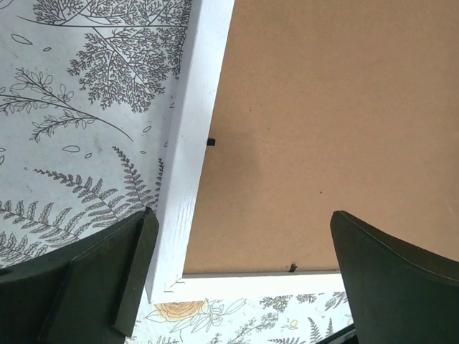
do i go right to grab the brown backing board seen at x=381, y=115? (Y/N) Y.
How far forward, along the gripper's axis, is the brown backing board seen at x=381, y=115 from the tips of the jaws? Approx. 110 millimetres.
